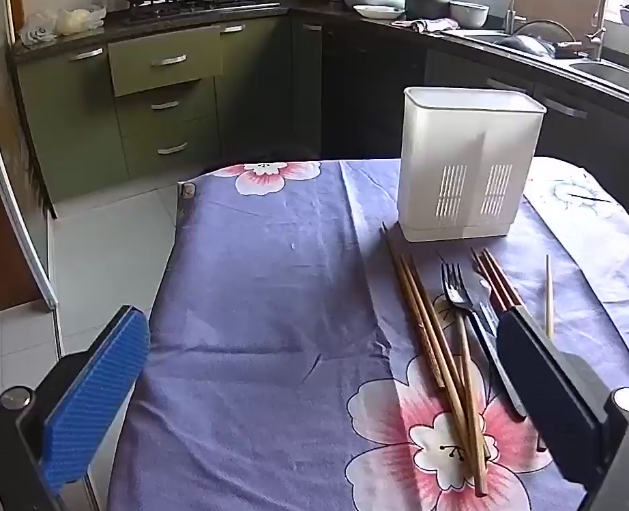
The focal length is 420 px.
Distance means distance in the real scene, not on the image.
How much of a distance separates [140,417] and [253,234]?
0.249m

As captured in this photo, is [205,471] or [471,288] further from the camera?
[471,288]

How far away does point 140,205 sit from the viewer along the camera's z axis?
184.9 cm

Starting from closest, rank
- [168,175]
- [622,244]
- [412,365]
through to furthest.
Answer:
1. [412,365]
2. [622,244]
3. [168,175]

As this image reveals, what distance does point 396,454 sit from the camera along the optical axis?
0.887 ft

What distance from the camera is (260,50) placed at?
1.779 metres

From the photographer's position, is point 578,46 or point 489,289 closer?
point 489,289

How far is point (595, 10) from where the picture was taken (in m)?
1.029

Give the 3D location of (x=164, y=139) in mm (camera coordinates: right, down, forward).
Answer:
(-701, -523, 1813)

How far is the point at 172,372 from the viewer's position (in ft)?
1.063

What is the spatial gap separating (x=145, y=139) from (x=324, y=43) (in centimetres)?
91.5

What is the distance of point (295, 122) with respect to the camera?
82.14 inches

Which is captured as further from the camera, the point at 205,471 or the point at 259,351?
the point at 259,351

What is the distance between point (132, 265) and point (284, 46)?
48.26 inches

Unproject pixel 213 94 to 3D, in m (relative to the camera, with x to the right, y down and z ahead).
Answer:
(-0.473, -0.732, 1.796)

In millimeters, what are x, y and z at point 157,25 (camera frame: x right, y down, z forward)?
(-660, -923, 1452)

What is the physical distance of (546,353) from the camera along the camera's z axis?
0.081 metres

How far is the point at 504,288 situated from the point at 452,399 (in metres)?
0.149

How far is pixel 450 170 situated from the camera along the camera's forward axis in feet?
1.313

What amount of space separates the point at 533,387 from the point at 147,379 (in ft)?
1.004

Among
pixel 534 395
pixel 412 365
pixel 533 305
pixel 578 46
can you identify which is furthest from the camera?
pixel 578 46

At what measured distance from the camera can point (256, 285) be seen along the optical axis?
40.8cm

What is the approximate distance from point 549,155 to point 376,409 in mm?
933
